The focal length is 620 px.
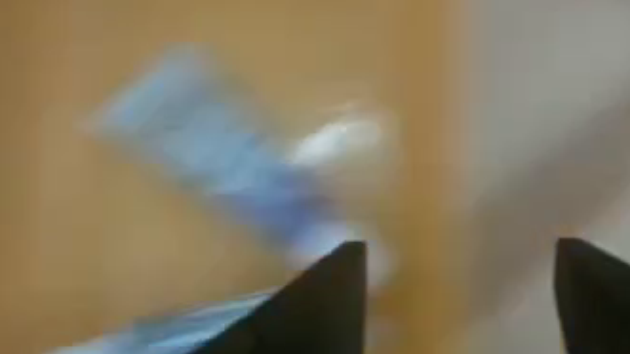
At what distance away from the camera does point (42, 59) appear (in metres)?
0.214

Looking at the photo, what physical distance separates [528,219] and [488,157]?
2.5 centimetres

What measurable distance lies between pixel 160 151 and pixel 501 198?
0.113 meters

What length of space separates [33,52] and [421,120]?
0.420 feet

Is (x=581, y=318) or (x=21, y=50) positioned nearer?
(x=581, y=318)

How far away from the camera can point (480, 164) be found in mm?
202

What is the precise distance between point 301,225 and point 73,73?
0.298 feet

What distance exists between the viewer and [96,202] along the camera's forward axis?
21.0 cm

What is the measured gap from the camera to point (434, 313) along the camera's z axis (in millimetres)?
196

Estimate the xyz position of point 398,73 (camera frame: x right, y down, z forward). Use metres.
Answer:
(0.029, -0.035, 0.205)

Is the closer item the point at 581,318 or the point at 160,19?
the point at 581,318

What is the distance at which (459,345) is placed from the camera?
19.6cm

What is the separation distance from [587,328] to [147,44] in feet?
0.571

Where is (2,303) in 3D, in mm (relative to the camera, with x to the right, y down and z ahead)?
(-92, 37, 202)

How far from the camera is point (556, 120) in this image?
0.201m

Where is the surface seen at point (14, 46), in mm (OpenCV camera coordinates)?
(-93, -41, 208)

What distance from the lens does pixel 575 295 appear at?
0.090m

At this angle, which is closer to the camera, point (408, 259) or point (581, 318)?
point (581, 318)

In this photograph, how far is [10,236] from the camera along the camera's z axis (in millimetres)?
205

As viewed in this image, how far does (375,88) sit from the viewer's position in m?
0.206

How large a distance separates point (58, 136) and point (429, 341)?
136 millimetres
